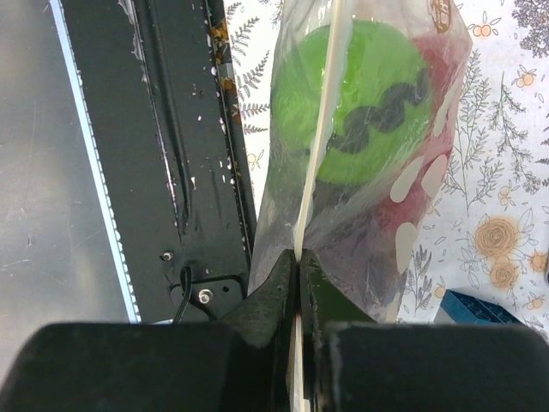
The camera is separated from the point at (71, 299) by 15.0 inches.
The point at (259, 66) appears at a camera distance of 13.2 inches.
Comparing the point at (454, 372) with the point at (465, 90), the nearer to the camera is the point at (454, 372).
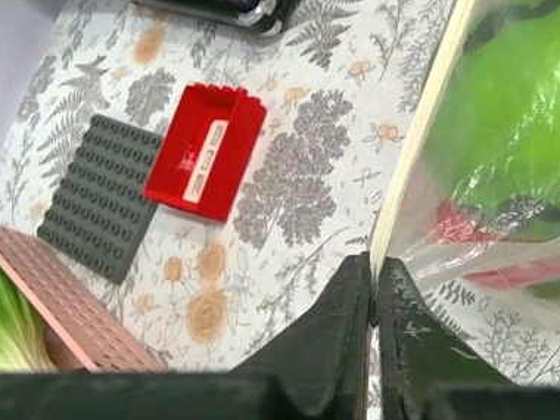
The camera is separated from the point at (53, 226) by 24.2 inches.
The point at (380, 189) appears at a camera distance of 16.6 inches.
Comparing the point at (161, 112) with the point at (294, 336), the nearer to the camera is the point at (294, 336).
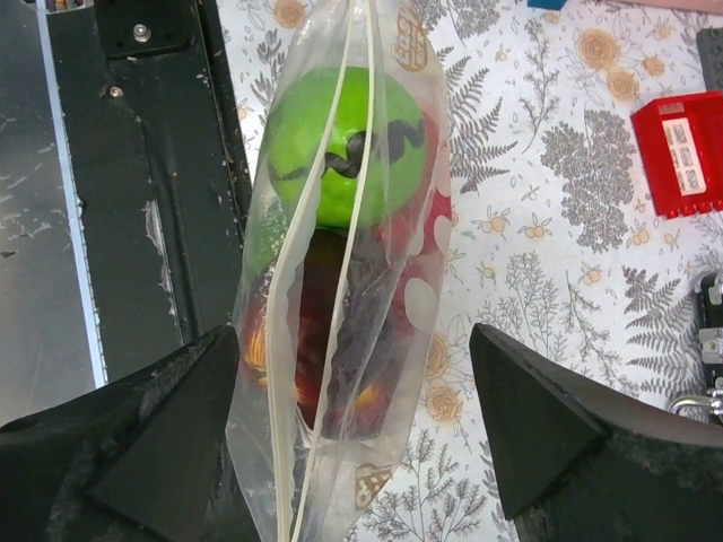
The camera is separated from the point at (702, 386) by 16.3 inches.
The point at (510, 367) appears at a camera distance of 4.4 inches.
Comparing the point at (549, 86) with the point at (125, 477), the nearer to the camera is the point at (125, 477).
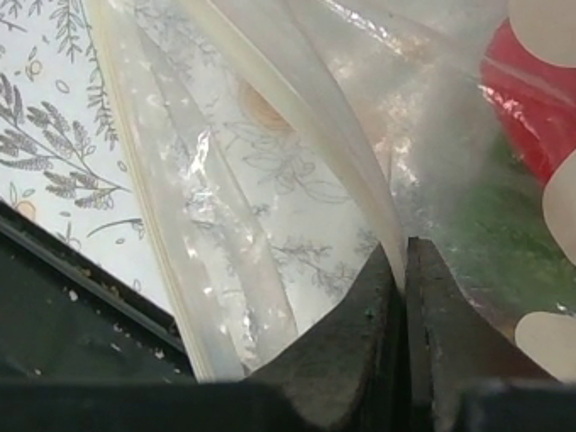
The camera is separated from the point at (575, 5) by 6.1 inches.
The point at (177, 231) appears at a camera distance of 9.3 inches.
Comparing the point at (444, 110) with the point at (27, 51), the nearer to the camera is the point at (444, 110).
